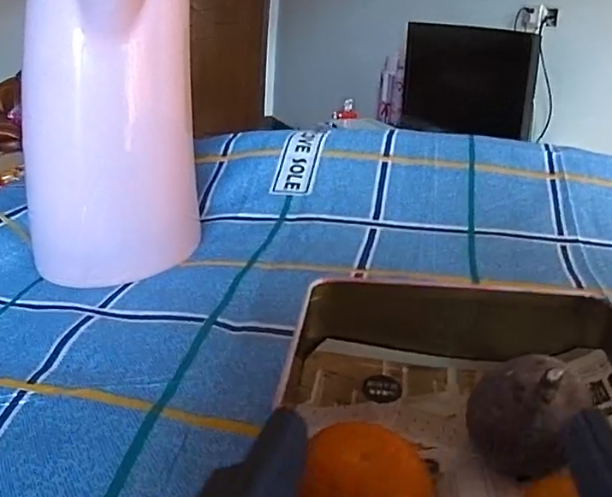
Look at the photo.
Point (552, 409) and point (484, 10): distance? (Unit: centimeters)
209.0 centimeters
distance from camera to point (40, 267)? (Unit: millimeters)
354 millimeters
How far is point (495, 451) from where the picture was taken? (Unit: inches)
6.9 inches
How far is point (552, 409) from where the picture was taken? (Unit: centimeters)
16.2 centimeters
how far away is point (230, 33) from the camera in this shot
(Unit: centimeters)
414.7 centimeters
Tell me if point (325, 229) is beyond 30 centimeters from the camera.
yes
